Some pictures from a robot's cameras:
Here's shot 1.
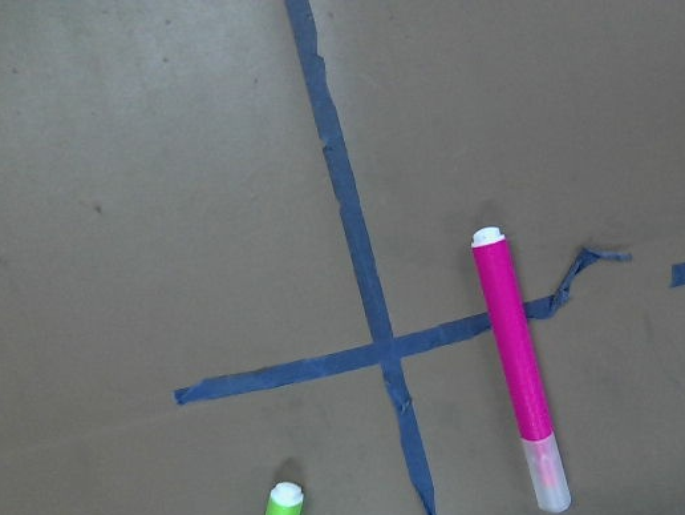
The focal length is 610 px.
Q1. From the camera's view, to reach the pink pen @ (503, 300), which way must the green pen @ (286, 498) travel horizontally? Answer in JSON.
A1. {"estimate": "right"}

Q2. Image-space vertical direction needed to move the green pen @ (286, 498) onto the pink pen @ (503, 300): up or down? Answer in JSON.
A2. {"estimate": "up"}

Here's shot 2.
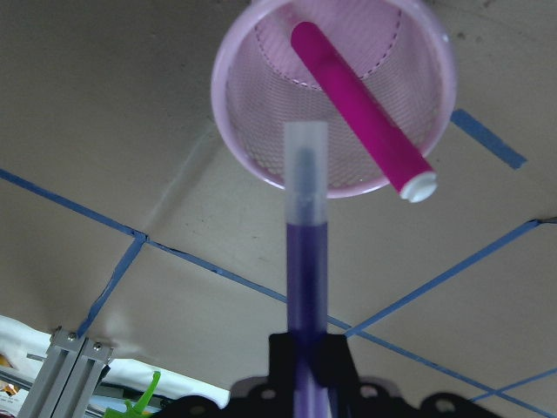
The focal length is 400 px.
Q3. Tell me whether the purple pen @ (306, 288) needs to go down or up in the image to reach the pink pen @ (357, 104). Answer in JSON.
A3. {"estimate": "up"}

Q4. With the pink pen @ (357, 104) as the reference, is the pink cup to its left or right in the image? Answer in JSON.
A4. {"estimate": "left"}

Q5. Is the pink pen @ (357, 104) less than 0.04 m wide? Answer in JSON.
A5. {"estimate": true}

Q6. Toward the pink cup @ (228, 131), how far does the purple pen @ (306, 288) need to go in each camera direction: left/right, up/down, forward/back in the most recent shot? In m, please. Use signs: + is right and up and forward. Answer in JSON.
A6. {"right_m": -0.031, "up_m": 0.060, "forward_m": 0.019}

